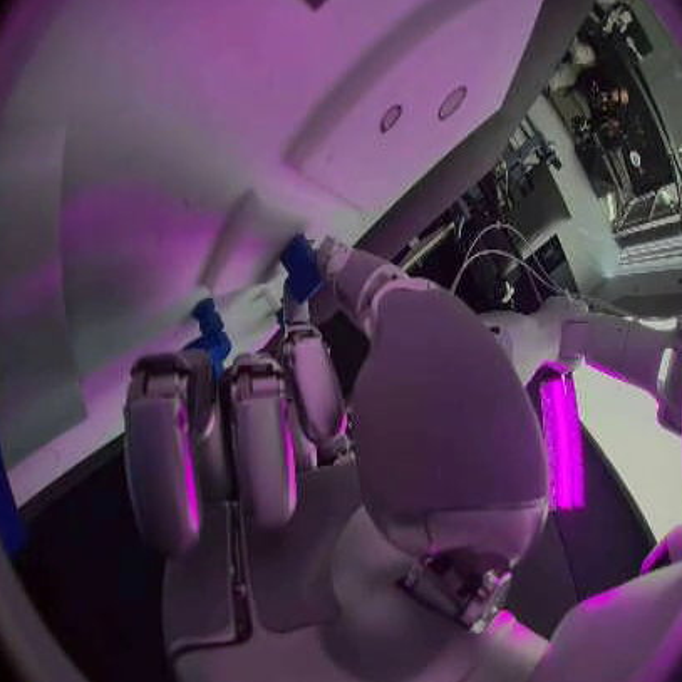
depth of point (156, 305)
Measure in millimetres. approx. 84 millimetres
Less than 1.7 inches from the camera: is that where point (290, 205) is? no
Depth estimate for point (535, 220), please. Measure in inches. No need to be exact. approx. 36 inches
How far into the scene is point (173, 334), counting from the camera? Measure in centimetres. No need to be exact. approx. 11 centimetres
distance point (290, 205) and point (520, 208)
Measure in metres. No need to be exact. approx. 1.46 metres
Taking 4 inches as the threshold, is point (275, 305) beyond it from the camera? yes
